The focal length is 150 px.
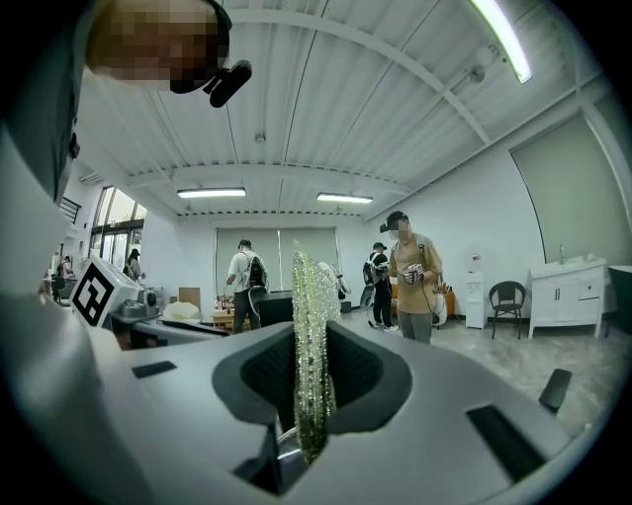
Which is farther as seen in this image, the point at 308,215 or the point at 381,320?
the point at 308,215

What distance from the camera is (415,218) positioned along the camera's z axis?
3.021 metres

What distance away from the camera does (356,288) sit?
445.9cm

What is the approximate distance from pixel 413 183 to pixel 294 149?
2.721 meters

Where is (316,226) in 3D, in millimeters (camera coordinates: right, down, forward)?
(30, -777, 4416)

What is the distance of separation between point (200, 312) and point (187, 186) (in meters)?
3.037

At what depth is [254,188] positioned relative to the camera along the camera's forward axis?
2764 mm

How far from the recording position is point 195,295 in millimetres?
3193

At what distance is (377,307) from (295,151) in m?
3.106

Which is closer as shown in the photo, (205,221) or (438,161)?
(438,161)

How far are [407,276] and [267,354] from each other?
47.10 inches

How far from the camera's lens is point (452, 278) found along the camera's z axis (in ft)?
7.326

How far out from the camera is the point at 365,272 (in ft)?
9.130

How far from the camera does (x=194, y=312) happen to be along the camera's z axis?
2.882 m

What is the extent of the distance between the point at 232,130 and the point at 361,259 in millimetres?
4470

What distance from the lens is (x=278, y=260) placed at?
406.9 cm

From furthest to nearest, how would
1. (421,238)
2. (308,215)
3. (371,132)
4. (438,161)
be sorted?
(308,215), (438,161), (371,132), (421,238)

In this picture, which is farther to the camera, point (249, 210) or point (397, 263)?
point (249, 210)

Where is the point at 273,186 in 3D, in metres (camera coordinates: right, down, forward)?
(-0.861, -1.338, 2.779)

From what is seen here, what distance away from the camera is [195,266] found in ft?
10.817

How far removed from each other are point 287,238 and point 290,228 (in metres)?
0.311

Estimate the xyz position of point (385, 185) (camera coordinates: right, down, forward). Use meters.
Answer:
(1.471, -1.425, 2.812)

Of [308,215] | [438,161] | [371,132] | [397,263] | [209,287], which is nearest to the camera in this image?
[397,263]
